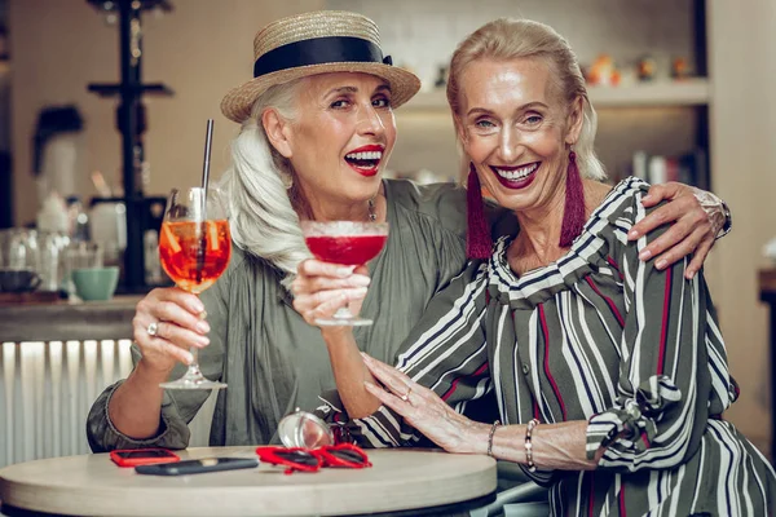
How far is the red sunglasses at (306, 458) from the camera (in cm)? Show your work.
Endpoints: (259, 460), (368, 457)
True size ≈ 17.3 cm
Size in the image = √((368 − 259)² + (460 − 457)²) = 109 px
Focal length ≈ 1130 px
Depth = focal length × true size / size in the image = 1130 × 17.3 / 109 = 179.3 cm
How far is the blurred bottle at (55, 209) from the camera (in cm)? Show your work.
Endpoints: (53, 191), (53, 232)
True size ≈ 16.3 cm
Size in the image = 232 − 191 = 41 px
Depth = focal length × true size / size in the image = 1130 × 16.3 / 41 = 449.2 cm
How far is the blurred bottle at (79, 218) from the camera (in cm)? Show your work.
Endpoints: (76, 196), (81, 241)
True size ≈ 18.5 cm
Size in the image = √((81 − 76)² + (241 − 196)²) = 45 px
Depth = focal length × true size / size in the image = 1130 × 18.5 / 45 = 464.6 cm
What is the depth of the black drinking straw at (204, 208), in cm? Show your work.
Endpoints: (210, 118), (199, 278)
True size ≈ 25.8 cm
Size in the image = √((210 − 199)² + (278 − 118)²) = 160 px
Depth = focal length × true size / size in the image = 1130 × 25.8 / 160 = 182.2 cm
